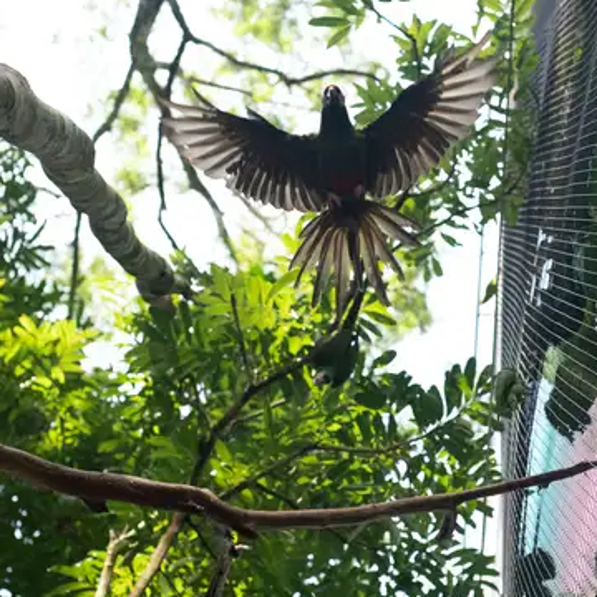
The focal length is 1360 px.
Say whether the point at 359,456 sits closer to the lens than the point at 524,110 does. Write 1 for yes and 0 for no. 1
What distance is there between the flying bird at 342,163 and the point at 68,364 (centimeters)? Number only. 38
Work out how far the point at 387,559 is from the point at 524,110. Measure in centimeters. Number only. 58
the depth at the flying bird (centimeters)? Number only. 147
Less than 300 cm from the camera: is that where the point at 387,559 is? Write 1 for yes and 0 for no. 1
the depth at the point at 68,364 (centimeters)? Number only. 153
